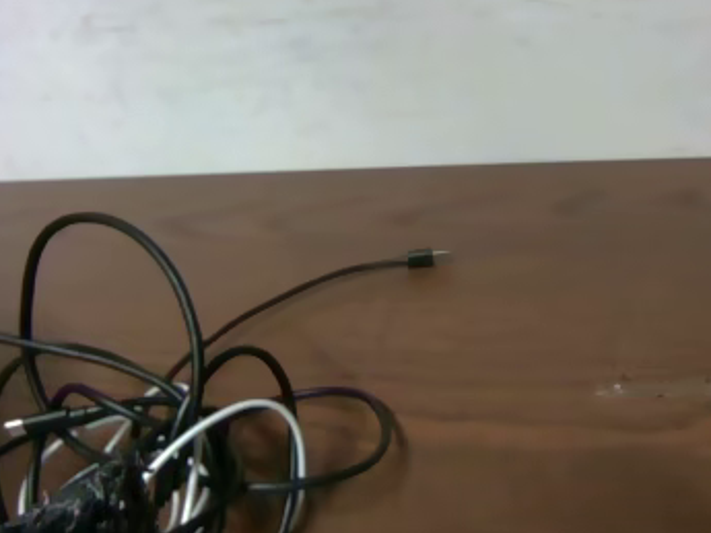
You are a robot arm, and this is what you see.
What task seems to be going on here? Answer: It looks like a tangle of cables is being sorted or picked up, though no action is clearly visible.
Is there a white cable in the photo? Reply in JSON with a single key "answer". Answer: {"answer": "yes"}
From where this photo was taken, how far away is the spot at (475, 27)? Answer: 54.3 cm
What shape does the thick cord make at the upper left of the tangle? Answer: It makes a tall, rounded loop.
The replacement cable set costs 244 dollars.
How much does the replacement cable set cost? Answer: The replacement cable set costs 244 dollars.
